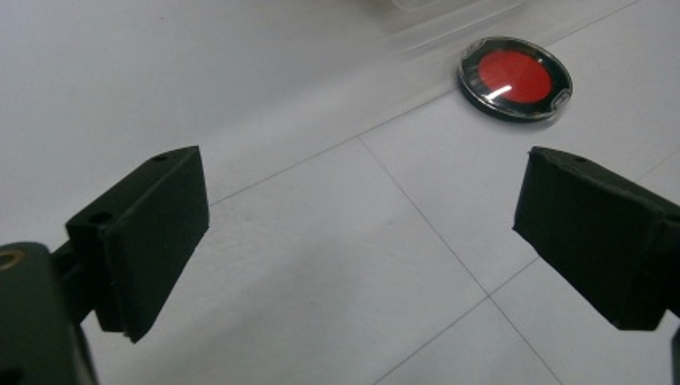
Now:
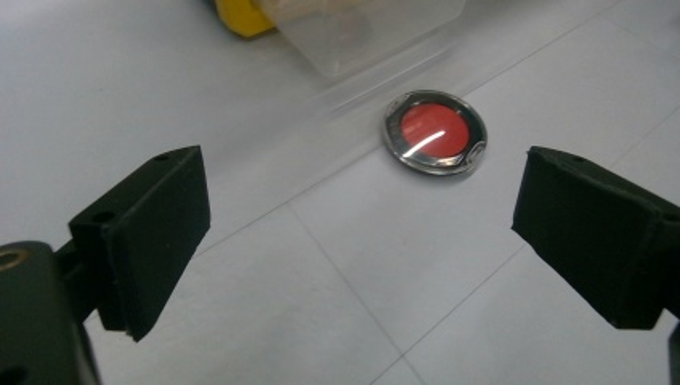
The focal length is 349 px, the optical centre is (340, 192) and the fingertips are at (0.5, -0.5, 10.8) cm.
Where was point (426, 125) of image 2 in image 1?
[506, 72]
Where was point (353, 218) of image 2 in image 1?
[430, 156]
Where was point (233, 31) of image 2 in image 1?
out of view
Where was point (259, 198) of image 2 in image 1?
[328, 129]
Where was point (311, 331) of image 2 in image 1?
[389, 263]
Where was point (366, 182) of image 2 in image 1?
[443, 121]
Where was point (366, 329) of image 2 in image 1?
[448, 266]
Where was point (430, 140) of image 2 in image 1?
[510, 86]
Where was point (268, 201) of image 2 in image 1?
[338, 133]
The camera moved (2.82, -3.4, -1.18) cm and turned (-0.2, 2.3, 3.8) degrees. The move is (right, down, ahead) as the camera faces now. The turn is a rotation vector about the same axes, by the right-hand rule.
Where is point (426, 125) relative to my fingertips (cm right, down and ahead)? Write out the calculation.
In image 1: (506, 72)
Lens distortion: small
With the camera's turn undone = (506, 72) rotated by (0.2, -2.3, -3.8) degrees = (481, 63)
Disparity in y = 63 - 125 = -62 px
Pixels from centre = 63 - 192 = -129 px
Depth = (focal length * move down - pixels from centre * move ahead) / disparity = (349 * (-3.4) - (-129) * (-1.18)) / (-62) = (-1186.6 - 152.22) / (-62) = -1338.82 / (-62) = 21.6 cm
Right of the camera = (x - centre x) * depth / focal length = (426 - 340) * 21.6 / 349 = 5.3 cm
Down from the camera = (y - centre y) * depth / focal length = (125 - 192) * 21.6 / 349 = -4.1 cm
From the fingertips = (right, down, depth) - fingertips = (5.3, -4.1, 21.6) - (0.5, -0.5, 10.8) = (4.8, -3.6, 10.8) cm
Would closing now pinch that exact spot? no
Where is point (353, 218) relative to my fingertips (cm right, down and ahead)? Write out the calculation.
In image 1: (430, 156)
Lens distortion: small
With the camera's turn undone = (430, 156) rotated by (0.2, -2.3, -3.8) degrees = (413, 150)
Disparity in y = 150 - 218 = -68 px
Pixels from centre = 150 - 192 = -42 px
Depth = (focal length * move down - pixels from centre * move ahead) / disparity = (349 * (-3.4) - (-42) * (-1.18)) / (-68) = (-1186.6 - 49.56) / (-68) = -1236.16 / (-68) = 18.2 cm
Right of the camera = (x - centre x) * depth / focal length = (353 - 340) * 18.2 / 349 = 0.7 cm
Down from the camera = (y - centre y) * depth / focal length = (218 - 192) * 18.2 / 349 = 1.4 cm
From the fingertips = (right, down, depth) - fingertips = (0.7, 1.4, 18.2) - (0.5, -0.5, 10.8) = (0.2, 1.9, 7.4) cm
Would closing now pinch that exact spot? no
